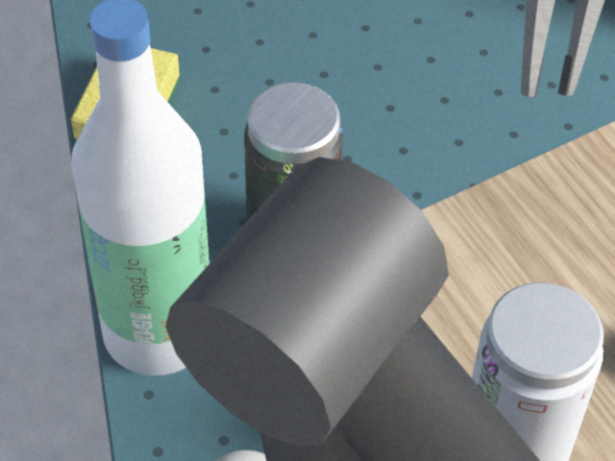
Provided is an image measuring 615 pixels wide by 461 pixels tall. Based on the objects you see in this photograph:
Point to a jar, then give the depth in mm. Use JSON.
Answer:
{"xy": [541, 364], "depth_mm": 815}

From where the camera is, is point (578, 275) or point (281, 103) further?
point (578, 275)

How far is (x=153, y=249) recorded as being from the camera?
0.866m

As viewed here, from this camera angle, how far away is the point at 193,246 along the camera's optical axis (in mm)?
891

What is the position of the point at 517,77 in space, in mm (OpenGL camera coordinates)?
(165, 120, -1147)

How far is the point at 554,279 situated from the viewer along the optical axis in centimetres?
103.1

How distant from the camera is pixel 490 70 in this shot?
1.151 meters

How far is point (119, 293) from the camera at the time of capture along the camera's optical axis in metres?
0.908

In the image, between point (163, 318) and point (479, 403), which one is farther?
point (163, 318)

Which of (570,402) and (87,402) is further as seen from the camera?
(87,402)

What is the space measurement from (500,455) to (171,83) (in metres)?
0.587

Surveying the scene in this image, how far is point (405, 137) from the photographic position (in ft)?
3.637

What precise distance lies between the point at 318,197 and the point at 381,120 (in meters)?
0.593

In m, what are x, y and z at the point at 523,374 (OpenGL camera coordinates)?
(0.120, -0.080, -0.815)

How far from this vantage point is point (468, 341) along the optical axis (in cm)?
100.0

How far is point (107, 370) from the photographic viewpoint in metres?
0.984

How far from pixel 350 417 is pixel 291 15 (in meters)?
0.675

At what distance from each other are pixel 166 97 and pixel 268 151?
21.0 cm
